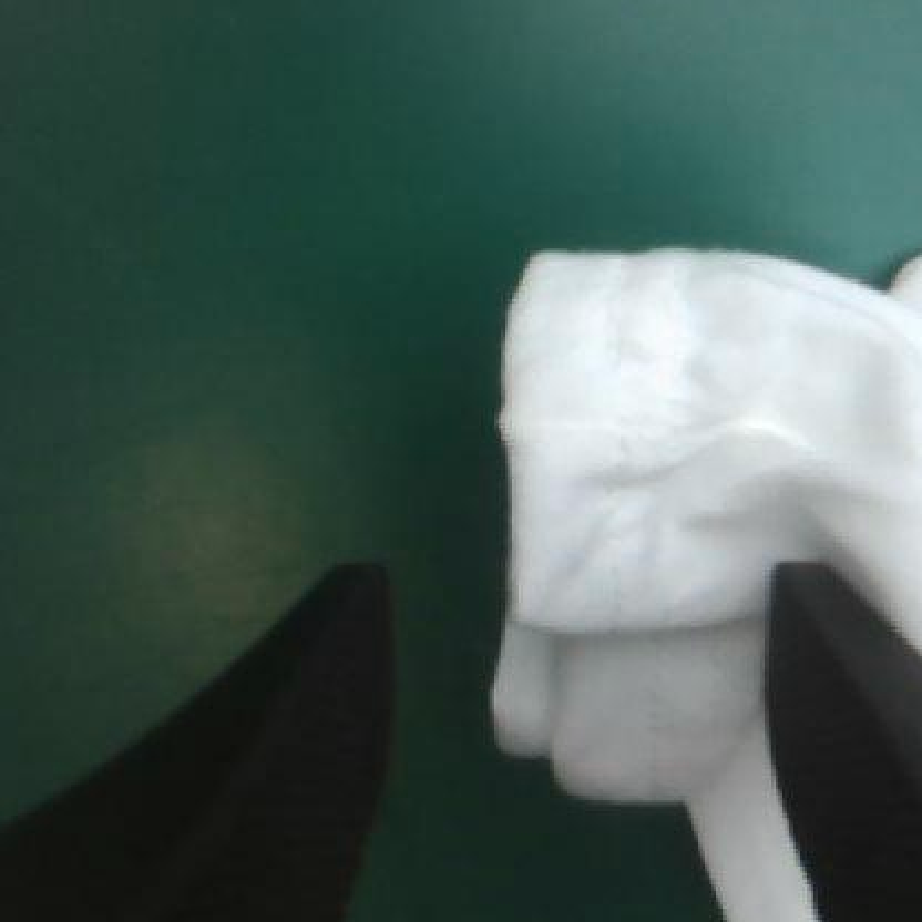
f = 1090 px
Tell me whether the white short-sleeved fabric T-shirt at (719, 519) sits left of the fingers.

No.

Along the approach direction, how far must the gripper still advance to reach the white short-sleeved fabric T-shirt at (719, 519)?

~0.008 m.

